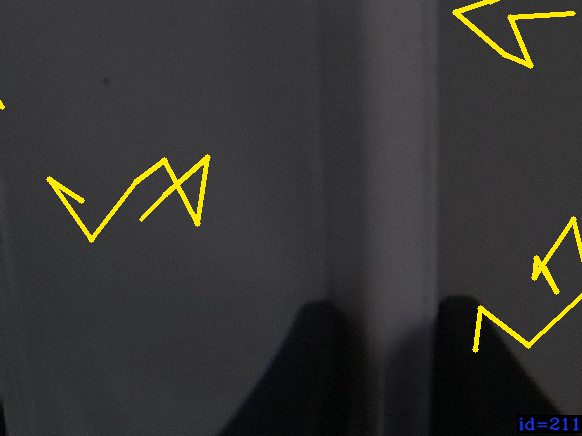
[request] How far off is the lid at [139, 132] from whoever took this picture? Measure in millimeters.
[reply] 153 mm
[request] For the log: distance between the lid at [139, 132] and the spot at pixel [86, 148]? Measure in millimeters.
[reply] 19 mm
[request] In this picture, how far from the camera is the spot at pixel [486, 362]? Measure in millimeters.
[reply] 98 mm
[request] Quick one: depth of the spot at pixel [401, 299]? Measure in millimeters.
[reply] 105 mm
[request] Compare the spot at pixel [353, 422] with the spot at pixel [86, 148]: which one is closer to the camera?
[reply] The spot at pixel [353, 422]
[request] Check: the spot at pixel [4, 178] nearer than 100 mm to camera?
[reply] No
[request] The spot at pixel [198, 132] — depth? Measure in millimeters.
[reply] 140 mm
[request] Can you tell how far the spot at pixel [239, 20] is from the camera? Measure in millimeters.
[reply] 124 mm
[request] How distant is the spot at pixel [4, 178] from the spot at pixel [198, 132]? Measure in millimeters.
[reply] 74 mm
